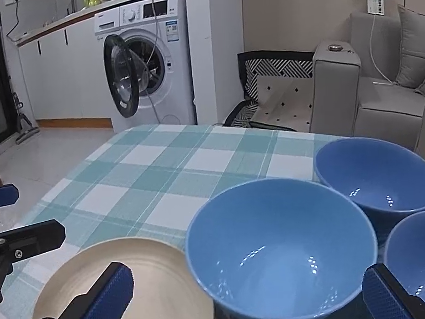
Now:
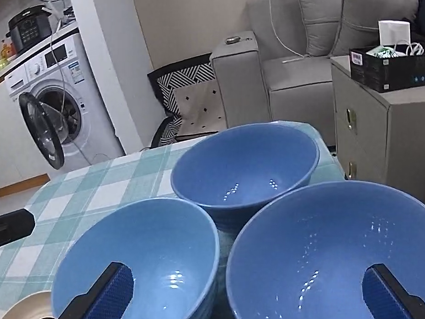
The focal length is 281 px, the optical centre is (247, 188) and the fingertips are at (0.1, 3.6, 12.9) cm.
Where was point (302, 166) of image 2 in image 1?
[424, 193]
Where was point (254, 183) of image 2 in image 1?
[372, 193]
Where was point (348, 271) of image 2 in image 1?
out of view
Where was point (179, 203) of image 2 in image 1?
[332, 190]
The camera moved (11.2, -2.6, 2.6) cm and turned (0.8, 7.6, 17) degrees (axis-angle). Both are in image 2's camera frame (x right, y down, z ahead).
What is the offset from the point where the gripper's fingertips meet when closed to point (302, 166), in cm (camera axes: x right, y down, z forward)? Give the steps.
Match in image 1: (424, 193)
Lens distortion: too large to triangulate
Depth ~ 32.1 cm
Right of the camera = (x - centre x) * depth / focal length = (302 - 247) * 32.1 / 281 = 6.3 cm
Down from the camera = (y - centre y) * depth / focal length = (166 - 188) * 32.1 / 281 = -2.5 cm
Offset = (right, down, depth) - fingertips = (6.3, -2.5, 32.1) - (0.1, 3.6, 12.9) = (6.2, -6.1, 19.2) cm
Between the fingers? no
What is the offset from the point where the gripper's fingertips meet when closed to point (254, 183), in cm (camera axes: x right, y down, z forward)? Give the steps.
Match in image 1: (372, 193)
Lens distortion: too large to triangulate
Depth ~ 37.2 cm
Right of the camera = (x - centre x) * depth / focal length = (254 - 247) * 37.2 / 281 = 0.9 cm
Down from the camera = (y - centre y) * depth / focal length = (183 - 188) * 37.2 / 281 = -0.7 cm
Offset = (right, down, depth) - fingertips = (0.9, -0.7, 37.2) - (0.1, 3.6, 12.9) = (0.8, -4.3, 24.3) cm
Between the fingers? no
